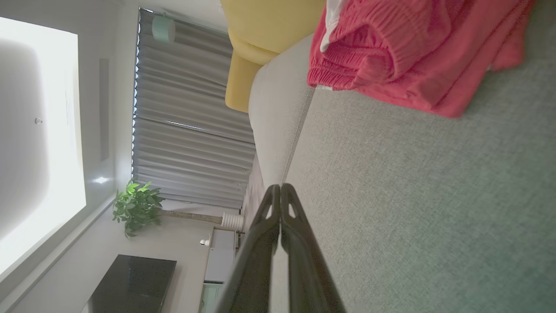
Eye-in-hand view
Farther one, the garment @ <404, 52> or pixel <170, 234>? pixel <170, 234>
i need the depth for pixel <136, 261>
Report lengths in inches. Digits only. 102.7
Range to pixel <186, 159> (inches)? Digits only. 147.5
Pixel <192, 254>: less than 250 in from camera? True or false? True
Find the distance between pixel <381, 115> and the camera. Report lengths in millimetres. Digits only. 184
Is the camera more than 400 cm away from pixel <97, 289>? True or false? False
